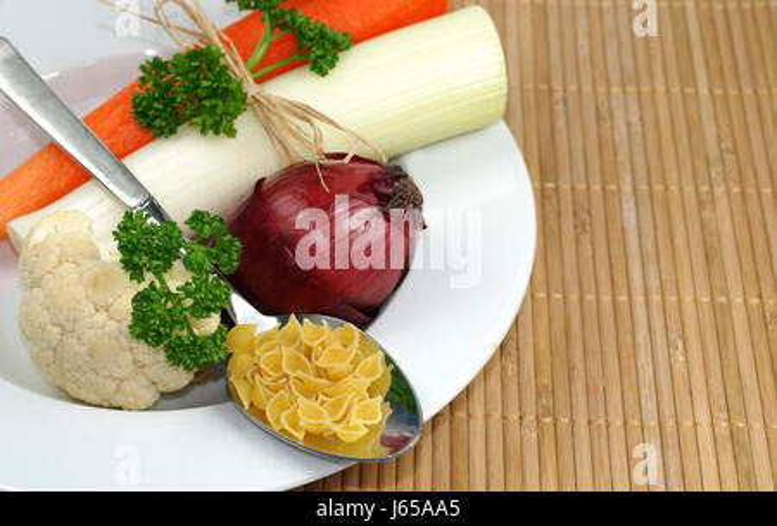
I'm trying to figure out if the red onion at x=327, y=238 or the spot at x=126, y=71 is closer to the camera. Which? red onion at x=327, y=238
How far from the parsley sprig at x=185, y=299 is the cauliflower at x=90, y=318 in cm? 3.2
How far off is the cauliflower at x=90, y=318 from whoever took this picture in cm? 43.1
Say which is more distant from the camera: the spot at x=318, y=6 or the spot at x=125, y=352. spot at x=318, y=6
At what distance from the camera does the parsley sprig at x=185, y=299 appear in cm? 42.3
How far off is the spot at x=11, y=444 from whoever took this picture in cm? 40.8
